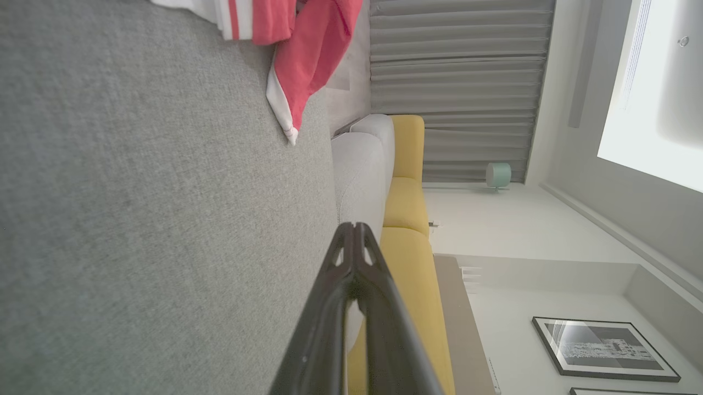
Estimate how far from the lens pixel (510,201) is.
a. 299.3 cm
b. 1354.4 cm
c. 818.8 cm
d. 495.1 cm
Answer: a. 299.3 cm
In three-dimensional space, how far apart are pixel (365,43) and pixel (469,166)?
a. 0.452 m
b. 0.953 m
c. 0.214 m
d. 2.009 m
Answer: d. 2.009 m
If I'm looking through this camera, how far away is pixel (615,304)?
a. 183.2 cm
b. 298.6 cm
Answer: a. 183.2 cm
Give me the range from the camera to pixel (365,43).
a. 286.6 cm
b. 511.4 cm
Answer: a. 286.6 cm
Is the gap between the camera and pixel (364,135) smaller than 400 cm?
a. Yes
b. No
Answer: a. Yes
